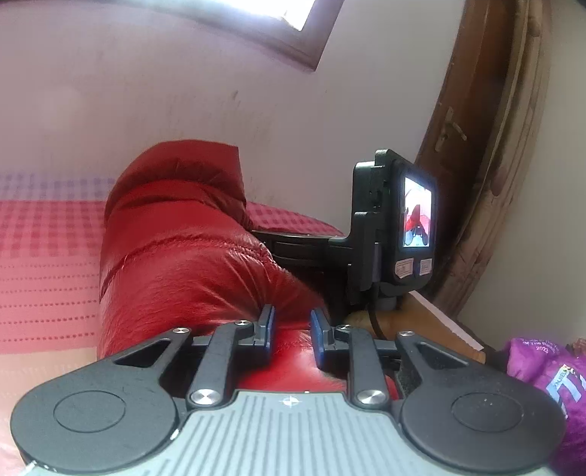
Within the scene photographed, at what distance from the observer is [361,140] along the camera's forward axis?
0.65 meters

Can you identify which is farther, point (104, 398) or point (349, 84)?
point (349, 84)

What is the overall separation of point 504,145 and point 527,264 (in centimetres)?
51.6

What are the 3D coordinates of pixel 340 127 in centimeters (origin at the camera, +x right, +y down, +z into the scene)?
(10.7, -25.3, 60.1)

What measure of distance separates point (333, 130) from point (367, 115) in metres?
0.10

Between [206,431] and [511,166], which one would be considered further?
[511,166]

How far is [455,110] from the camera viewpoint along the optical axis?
77.4 cm

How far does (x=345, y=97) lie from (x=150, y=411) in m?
0.65

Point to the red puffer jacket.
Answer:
(187, 260)

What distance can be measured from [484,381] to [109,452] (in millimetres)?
94

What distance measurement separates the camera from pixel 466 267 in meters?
1.01

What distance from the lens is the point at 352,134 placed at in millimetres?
624

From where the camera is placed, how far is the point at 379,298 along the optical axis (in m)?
0.21

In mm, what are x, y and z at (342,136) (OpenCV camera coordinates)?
(113, -235, 614)

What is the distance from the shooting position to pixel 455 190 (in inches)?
37.45

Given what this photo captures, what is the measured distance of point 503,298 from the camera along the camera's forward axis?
38.61 inches

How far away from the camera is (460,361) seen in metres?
0.07

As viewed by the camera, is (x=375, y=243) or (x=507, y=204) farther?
(x=507, y=204)
